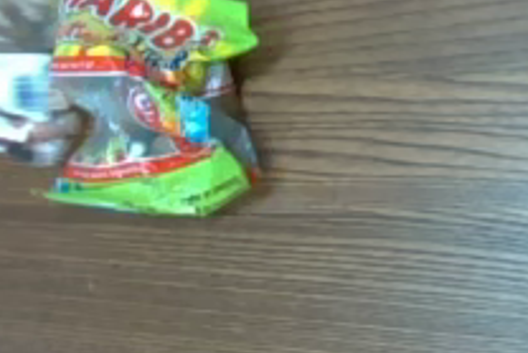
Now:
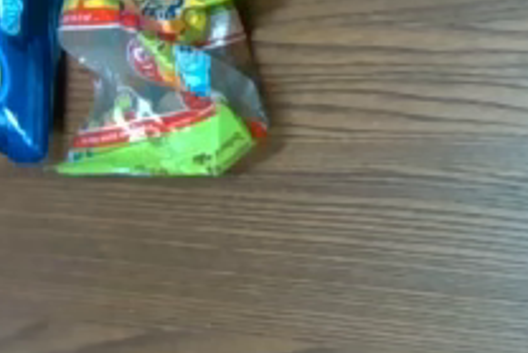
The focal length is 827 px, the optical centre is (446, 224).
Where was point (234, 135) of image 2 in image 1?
[230, 180]
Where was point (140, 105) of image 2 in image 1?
[134, 148]
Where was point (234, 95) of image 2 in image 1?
[230, 142]
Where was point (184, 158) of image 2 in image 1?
[172, 198]
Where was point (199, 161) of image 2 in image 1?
[188, 201]
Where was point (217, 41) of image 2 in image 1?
[211, 92]
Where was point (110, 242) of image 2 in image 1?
[95, 281]
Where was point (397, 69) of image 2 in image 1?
[377, 117]
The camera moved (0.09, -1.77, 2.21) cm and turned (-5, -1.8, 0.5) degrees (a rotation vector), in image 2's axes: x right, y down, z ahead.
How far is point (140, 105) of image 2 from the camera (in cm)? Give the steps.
Same point in image 1: (134, 148)
Lens distortion: small
Corrected for the turn = (134, 148) rotated by (5, 1.8, -0.5) degrees = (159, 78)
Parallax in y = 78 - 105 = -27 px
Pixels from centre = 78 - 224 = -146 px
Depth = (focal length × move down - pixels from centre × move ahead) / parallax = (827 × (-1.77) - (-146) × 2.21) / (-27) = (-1463.79 - (-322.66)) / (-27) = -1141.13 / (-27) = 42.3 cm
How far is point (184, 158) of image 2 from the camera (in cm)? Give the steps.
Same point in image 1: (172, 198)
Lens distortion: small
Corrected for the turn = (172, 198) rotated by (5, 1.8, -0.5) degrees = (198, 128)
Parallax in y = 128 - 158 = -30 px
Pixels from centre = 128 - 224 = -96 px
Depth = (focal length × move down - pixels from centre × move ahead) / parallax = (827 × (-1.77) - (-96) × 2.21) / (-30) = (-1463.79 - (-212.16)) / (-30) = -1251.63 / (-30) = 41.7 cm
